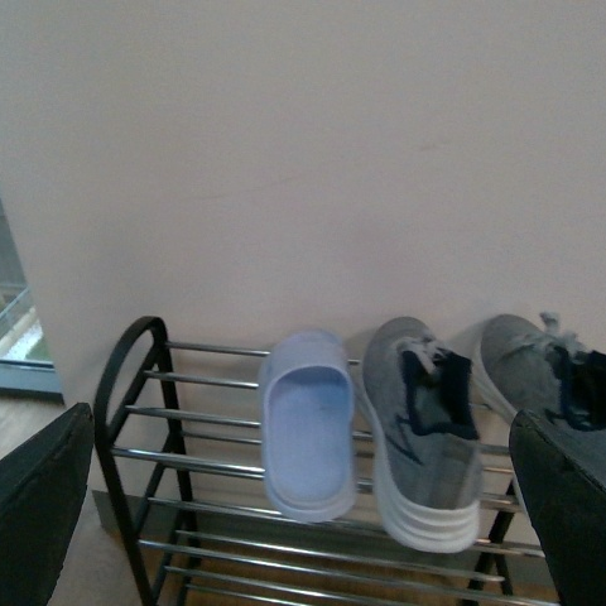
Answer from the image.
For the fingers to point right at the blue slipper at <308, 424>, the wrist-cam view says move down.
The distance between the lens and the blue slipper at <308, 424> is 490mm.
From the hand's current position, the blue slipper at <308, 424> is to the right.
